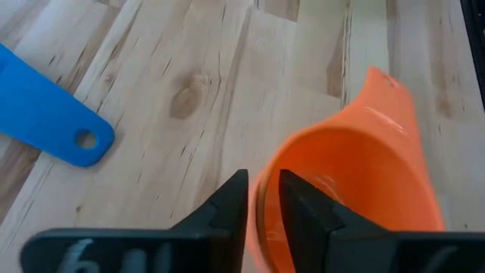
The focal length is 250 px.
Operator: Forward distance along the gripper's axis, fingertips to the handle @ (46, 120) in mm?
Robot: About 26mm.
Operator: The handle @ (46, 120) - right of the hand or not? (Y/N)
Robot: N.
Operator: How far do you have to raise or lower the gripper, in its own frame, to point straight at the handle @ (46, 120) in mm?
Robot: 21mm up.
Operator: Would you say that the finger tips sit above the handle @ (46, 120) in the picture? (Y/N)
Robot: N.
